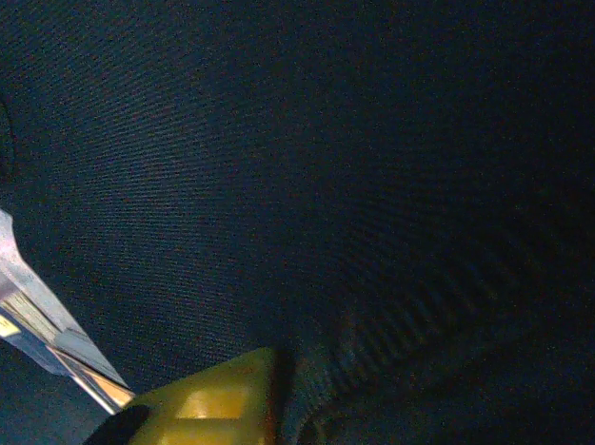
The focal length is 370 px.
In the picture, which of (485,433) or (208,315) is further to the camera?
(208,315)

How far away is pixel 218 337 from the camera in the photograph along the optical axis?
0.116 meters

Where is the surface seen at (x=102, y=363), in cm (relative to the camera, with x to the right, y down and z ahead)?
(-17.4, 12.6, 32.7)

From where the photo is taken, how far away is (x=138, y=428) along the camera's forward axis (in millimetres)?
57

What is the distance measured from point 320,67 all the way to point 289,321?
0.209 ft

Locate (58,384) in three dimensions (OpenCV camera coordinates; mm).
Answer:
(-373, 253, 572)

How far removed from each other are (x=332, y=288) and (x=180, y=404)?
43 millimetres

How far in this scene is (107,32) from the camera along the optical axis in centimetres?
11.1

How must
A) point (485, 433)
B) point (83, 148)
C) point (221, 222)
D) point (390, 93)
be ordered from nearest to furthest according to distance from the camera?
point (485, 433) → point (390, 93) → point (221, 222) → point (83, 148)

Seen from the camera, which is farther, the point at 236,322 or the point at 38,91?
the point at 38,91

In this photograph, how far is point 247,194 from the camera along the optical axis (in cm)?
10.4

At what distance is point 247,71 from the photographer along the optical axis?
0.092 metres

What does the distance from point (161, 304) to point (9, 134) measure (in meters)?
0.108

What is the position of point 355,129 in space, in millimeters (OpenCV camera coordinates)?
(13, -21, 84)

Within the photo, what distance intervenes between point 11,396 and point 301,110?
670mm

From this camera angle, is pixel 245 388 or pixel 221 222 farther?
pixel 221 222

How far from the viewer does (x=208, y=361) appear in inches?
4.70

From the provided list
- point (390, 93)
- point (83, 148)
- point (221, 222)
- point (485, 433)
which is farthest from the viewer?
point (83, 148)

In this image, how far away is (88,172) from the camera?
0.141 meters

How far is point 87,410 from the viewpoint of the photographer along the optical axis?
1.909 feet

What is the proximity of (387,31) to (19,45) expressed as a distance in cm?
13.4

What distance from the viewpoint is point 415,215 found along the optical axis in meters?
0.080

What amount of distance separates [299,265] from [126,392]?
1.019 ft
